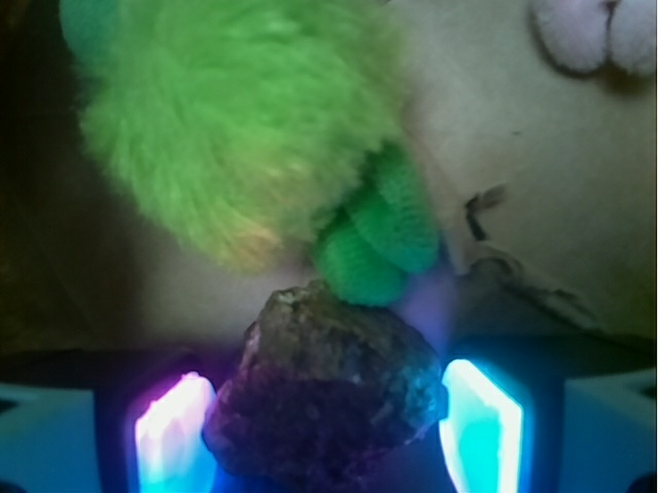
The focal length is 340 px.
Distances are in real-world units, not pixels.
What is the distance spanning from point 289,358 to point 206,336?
0.034 metres

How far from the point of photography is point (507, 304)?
6.5 centimetres

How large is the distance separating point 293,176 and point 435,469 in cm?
6.9

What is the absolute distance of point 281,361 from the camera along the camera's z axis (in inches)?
2.02

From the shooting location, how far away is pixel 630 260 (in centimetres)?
6.0

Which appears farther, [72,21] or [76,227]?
[76,227]

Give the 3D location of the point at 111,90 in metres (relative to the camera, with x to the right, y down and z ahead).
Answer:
(-0.027, -0.021, 0.043)

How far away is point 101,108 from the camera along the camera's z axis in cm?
4.5

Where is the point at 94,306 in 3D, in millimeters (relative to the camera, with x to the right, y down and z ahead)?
(-55, 14, 83)

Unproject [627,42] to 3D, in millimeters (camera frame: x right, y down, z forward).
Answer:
(50, -33, 45)

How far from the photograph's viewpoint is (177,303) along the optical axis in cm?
7.9

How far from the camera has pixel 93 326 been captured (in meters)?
0.083

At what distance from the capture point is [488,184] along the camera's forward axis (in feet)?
0.210

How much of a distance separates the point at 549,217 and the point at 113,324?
100 mm

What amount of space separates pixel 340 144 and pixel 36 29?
9.8 cm

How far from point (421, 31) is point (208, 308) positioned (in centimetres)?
7.3

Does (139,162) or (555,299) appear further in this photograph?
(555,299)

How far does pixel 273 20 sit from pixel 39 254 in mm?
87

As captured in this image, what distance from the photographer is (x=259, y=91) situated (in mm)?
37

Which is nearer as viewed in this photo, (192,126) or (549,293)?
(192,126)

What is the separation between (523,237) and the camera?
2.51 inches
